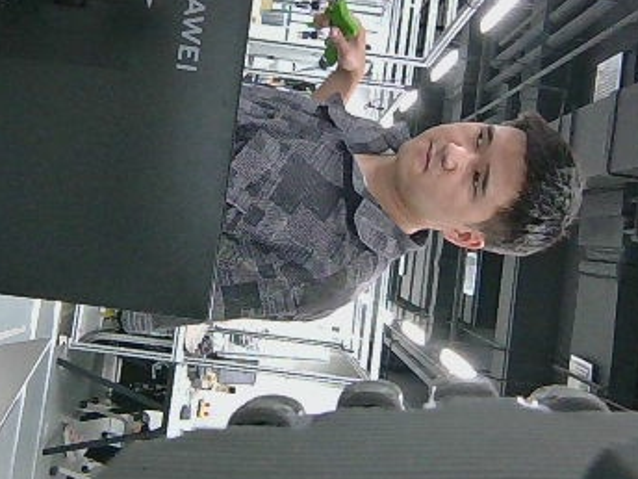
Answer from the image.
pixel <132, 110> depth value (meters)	0.78
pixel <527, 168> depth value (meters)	1.12
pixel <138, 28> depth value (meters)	0.78
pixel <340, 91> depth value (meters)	1.66
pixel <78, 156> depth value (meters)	0.79
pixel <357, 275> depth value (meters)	1.28
